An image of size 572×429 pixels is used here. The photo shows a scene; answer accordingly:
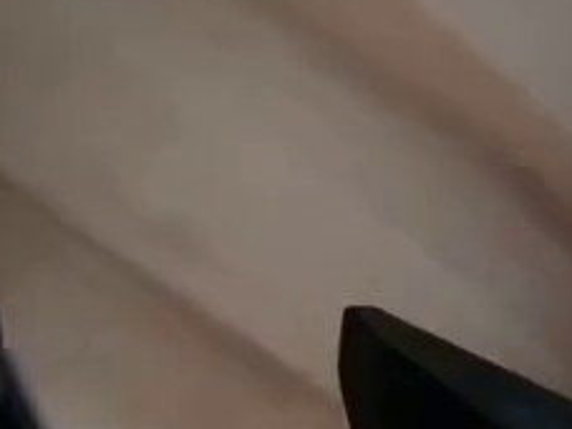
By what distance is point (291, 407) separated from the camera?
23.7cm

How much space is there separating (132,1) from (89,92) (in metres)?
0.023

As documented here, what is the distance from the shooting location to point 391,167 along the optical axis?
0.215m

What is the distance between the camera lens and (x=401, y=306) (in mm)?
233

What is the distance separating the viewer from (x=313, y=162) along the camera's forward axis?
8.19 inches

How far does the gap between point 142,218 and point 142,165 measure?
0.046 ft

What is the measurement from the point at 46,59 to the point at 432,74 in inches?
3.65

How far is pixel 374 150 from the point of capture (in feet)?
0.695

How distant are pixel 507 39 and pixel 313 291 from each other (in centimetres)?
7.8

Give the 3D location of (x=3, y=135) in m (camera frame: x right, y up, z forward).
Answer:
(-0.066, 0.019, 0.182)

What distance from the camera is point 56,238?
0.196m

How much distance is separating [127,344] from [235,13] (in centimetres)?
9.0

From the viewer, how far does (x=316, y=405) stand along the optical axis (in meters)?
0.239

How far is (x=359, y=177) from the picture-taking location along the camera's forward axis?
214 millimetres

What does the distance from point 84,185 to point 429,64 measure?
88mm

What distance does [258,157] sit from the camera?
203 millimetres

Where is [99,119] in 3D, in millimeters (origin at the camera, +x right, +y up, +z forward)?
(-44, 22, 187)

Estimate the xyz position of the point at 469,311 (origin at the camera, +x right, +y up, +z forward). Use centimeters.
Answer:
(4.8, -2.7, 24.0)
